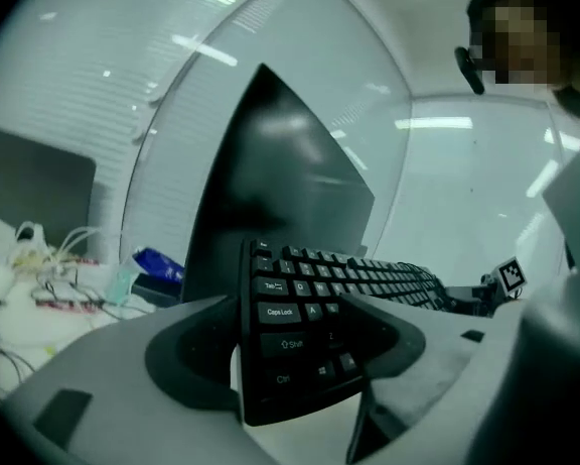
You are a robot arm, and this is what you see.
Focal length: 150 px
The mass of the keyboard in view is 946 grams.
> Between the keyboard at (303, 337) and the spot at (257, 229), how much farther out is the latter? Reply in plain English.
It's 5.5 inches deeper.
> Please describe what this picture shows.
A gripper holds the end of a black object with labelled keys in front of a dark screen, with cables and assorted items on a white surface to the left and a partly visible person at the upper right.
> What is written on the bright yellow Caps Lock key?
The Caps Lock key is black rather than yellow, and it reads "Caps Lock".
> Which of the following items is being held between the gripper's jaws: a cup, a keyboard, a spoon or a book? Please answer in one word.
Keyboard
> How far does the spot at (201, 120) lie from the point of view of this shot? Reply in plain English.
Approximately 11.8 inches.
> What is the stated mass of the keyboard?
946 grams
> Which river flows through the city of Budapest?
The Danube
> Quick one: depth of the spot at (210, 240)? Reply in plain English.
Somewhere near 7.2 inches.
